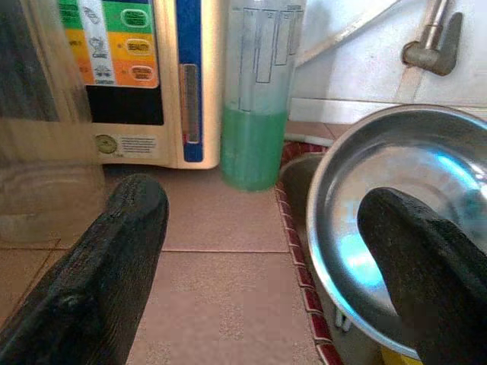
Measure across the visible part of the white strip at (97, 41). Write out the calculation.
Actual span ≈ 1.6 cm
Edges: (87, 44), (108, 40)
Apparent span = √((108 − 87)² + (44 − 40)²) = 21 px
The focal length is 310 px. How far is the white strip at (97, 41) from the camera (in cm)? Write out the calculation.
Distance = focal length × actual span / apparent span = 310 × 1.6 / 21 = 23.6 cm
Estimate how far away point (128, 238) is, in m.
0.069
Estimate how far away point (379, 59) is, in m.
0.433
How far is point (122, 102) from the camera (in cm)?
25.3
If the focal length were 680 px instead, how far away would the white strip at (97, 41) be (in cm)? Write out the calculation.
Distance = focal length × actual span / apparent span = 680 × 1.6 / 21 = 51.8 cm
